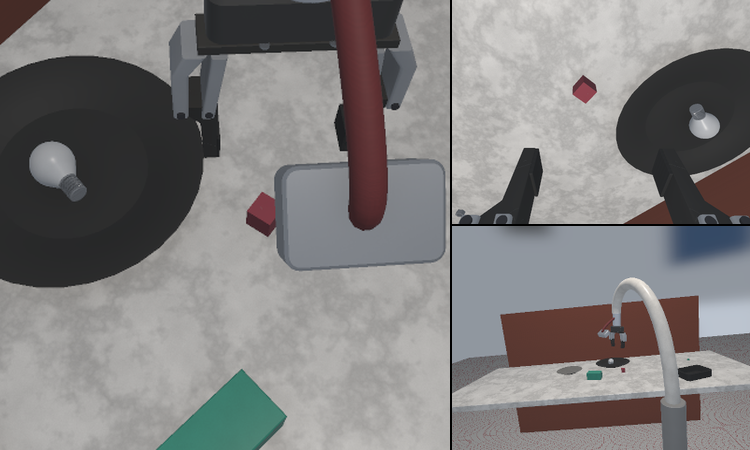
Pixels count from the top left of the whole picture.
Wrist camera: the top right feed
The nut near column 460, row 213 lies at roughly 40.1 centimeters from the camera.
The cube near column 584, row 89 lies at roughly 24.8 centimeters from the camera.
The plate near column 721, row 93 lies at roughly 29.9 centimeters from the camera.
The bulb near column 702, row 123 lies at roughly 28.6 centimeters from the camera.
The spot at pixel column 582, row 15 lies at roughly 22.0 centimeters from the camera.
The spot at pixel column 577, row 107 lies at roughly 28.9 centimeters from the camera.
